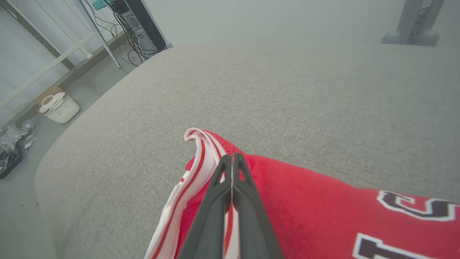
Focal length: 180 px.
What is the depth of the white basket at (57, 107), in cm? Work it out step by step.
Actual span ≈ 21.6 cm
Edge pixels: (47, 117), (70, 96)
Span in pixels = √((70 − 47)² + (117 − 96)²) = 31 px
Depth = focal length × actual span / span in pixels = 180 × 21.6 / 31 = 125.4 cm
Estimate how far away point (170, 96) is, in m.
0.31
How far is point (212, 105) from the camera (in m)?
0.25
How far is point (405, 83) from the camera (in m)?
0.17
